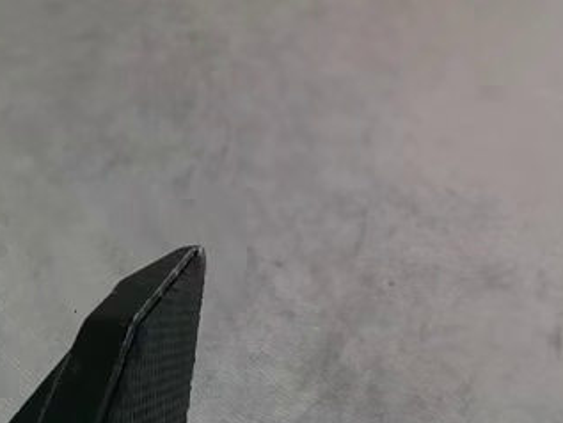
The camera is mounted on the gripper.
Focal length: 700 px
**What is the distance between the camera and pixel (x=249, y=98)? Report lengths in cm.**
22.9 cm, roughly.

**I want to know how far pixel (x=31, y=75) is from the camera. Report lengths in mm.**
Roughly 232 mm.

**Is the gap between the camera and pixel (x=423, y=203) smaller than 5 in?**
no

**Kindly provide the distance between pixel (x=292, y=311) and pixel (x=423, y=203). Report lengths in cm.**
Just about 5.2 cm.

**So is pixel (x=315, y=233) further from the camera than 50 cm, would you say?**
no

